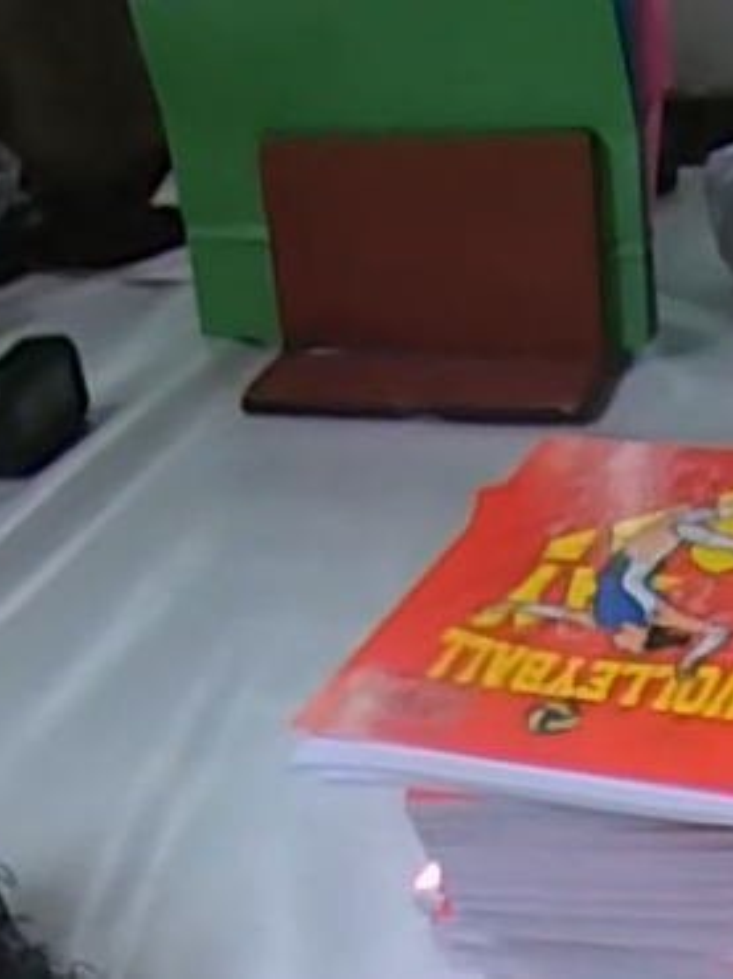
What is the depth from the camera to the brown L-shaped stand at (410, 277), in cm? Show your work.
Edges: (274, 277), (602, 277)
Physical size across the line of sight: about 17.6 cm
Size in pixels = 602 - 274 = 328 px
Focal length: about 1700 px
Distance from the camera = focal length * physical size / size in pixels = 1700 * 17.6 / 328 = 91.2 cm
